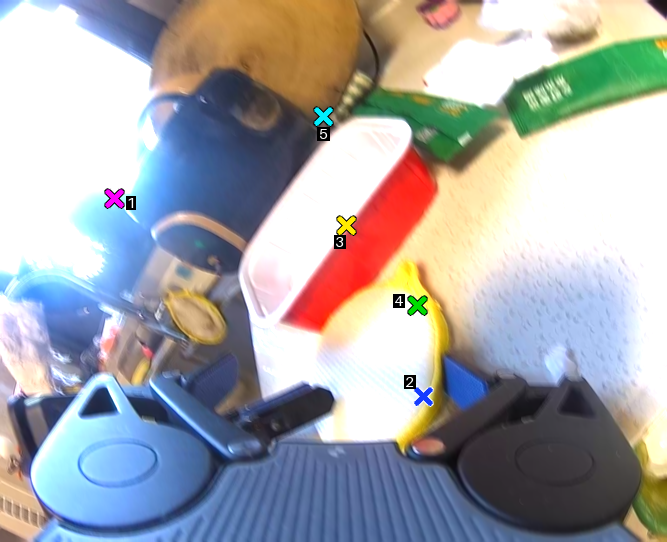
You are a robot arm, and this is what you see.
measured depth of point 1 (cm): 50
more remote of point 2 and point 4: point 4
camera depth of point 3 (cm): 18
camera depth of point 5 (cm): 40
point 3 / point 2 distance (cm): 11
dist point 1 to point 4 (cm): 63
